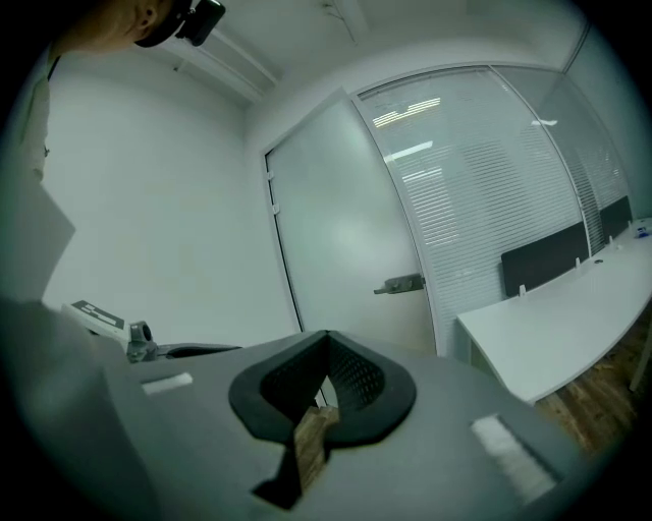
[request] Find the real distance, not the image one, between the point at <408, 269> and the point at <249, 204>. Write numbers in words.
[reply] One thousand three hundred forty-four millimetres.
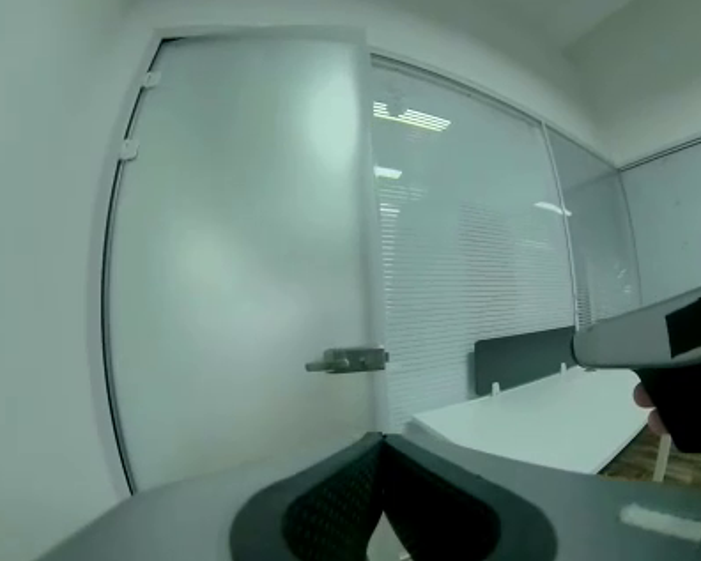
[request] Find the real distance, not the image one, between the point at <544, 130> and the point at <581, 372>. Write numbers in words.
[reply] One thousand five hundred twenty-seven millimetres.
